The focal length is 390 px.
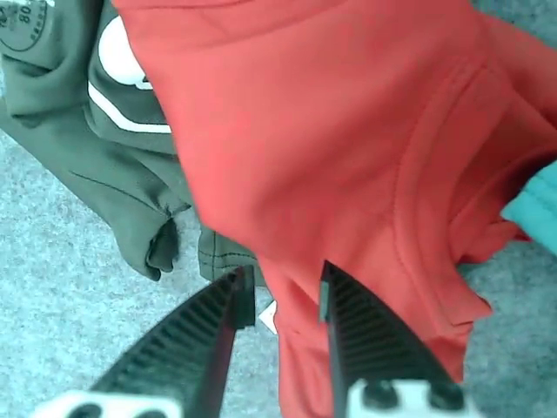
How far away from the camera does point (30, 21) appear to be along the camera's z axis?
0.477ft

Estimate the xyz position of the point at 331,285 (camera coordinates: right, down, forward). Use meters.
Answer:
(0.016, 0.023, 0.119)

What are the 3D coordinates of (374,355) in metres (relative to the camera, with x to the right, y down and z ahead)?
(0.022, 0.033, 0.088)

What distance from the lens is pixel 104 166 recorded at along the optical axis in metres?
0.175

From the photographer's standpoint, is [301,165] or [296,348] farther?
[296,348]

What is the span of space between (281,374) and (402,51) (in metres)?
0.155

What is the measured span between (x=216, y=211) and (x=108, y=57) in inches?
3.03

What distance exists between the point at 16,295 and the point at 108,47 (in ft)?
0.485

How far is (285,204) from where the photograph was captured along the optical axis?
0.133 meters

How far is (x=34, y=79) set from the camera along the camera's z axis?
6.05 inches

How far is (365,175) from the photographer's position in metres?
0.138

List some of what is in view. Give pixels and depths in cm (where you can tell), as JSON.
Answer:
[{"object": "red shirt", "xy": [331, 131], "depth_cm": 12.9}, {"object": "teal shirt", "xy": [535, 205]}, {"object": "small white scrap", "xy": [267, 318], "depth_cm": 20.7}]

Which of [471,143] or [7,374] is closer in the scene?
[471,143]

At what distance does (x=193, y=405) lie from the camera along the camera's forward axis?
0.247 ft

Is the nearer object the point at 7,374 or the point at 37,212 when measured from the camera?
the point at 37,212

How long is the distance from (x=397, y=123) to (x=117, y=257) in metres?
0.153

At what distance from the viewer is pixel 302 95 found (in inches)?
5.13

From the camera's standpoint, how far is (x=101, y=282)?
0.690 feet
